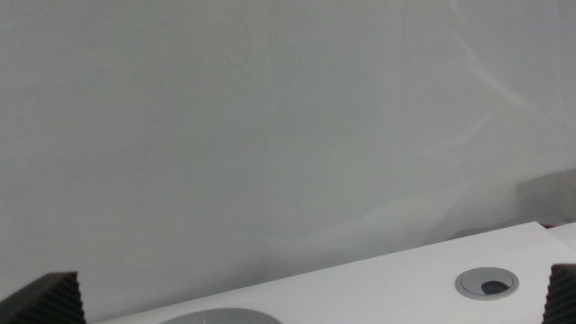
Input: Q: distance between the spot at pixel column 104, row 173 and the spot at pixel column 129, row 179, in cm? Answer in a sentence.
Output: Measured in 3D, the distance from the spot at pixel column 104, row 173 to the spot at pixel column 129, row 179 is 2.6 cm.
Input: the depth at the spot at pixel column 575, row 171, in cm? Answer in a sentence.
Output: The estimated depth of the spot at pixel column 575, row 171 from the camera is 67.8 cm.
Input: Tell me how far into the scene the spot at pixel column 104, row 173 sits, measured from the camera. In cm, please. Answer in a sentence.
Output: The spot at pixel column 104, row 173 has a depth from the camera of 57.0 cm.
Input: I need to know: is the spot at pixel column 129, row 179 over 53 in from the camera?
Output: Nope.
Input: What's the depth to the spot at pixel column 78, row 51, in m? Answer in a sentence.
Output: The distance from the camera to the spot at pixel column 78, row 51 is 0.538 m.
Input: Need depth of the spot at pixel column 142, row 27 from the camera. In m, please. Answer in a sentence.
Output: The camera sees the spot at pixel column 142, row 27 at a depth of 0.541 m.
